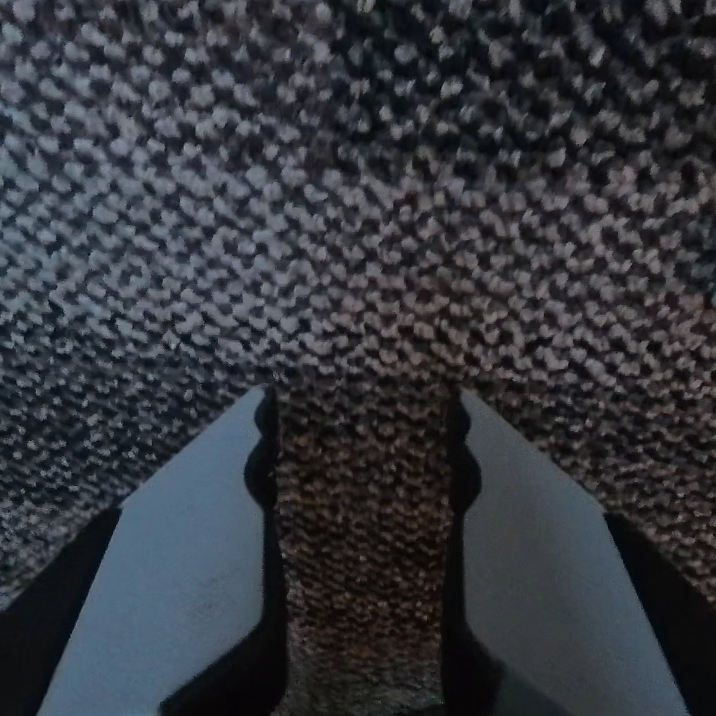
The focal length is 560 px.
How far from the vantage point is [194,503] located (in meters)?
0.09

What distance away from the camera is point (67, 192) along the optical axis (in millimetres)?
169

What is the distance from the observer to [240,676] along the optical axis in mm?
63

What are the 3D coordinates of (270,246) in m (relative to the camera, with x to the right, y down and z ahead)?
(-0.025, -0.029, 0.167)

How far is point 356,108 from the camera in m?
0.15

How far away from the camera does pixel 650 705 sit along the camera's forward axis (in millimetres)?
58

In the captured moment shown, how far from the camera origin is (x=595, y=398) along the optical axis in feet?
0.57

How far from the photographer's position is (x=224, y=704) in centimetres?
6.2

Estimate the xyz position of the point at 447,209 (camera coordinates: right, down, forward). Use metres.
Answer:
(0.023, -0.036, 0.154)

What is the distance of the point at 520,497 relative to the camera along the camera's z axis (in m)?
0.09

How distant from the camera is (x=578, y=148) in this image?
14.2cm
